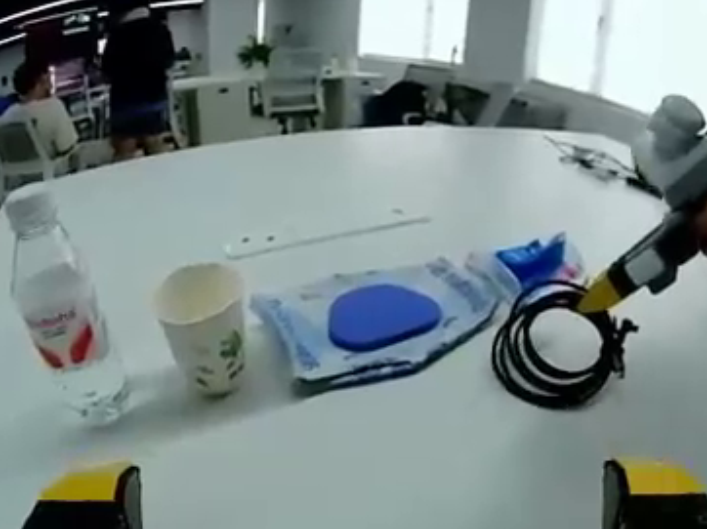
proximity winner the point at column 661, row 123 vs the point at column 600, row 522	point at column 600, row 522
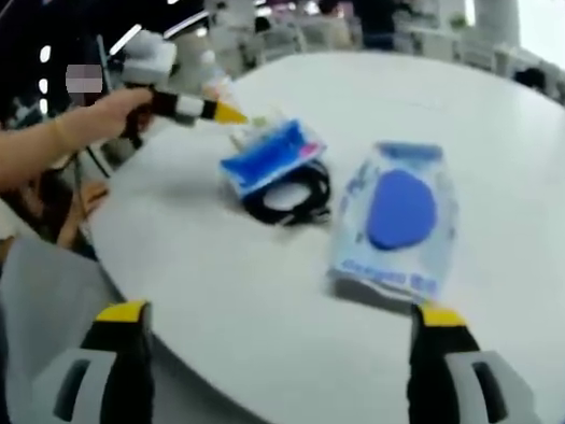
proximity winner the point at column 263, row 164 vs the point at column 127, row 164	point at column 263, row 164
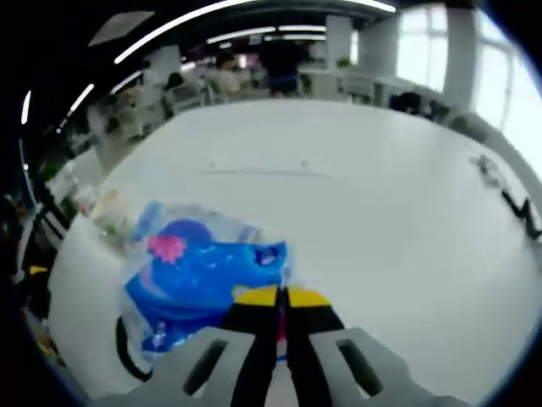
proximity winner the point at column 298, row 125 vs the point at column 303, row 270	point at column 303, row 270
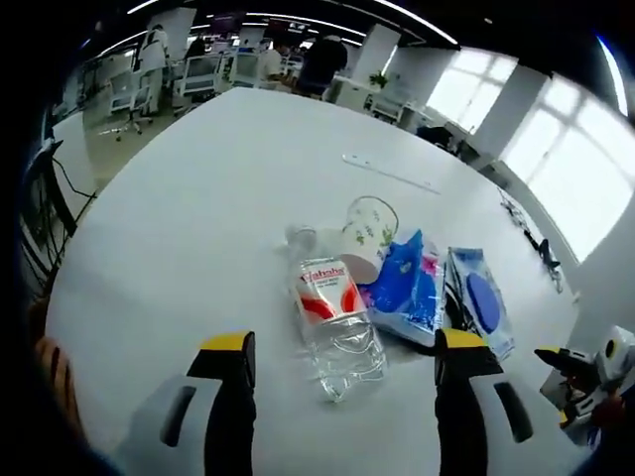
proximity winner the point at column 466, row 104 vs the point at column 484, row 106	point at column 484, row 106
